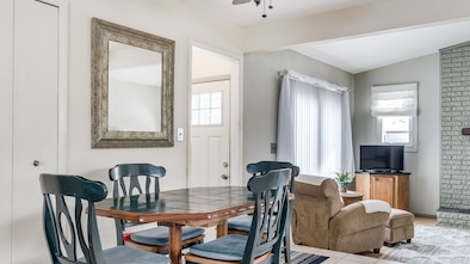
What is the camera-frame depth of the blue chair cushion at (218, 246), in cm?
217.8
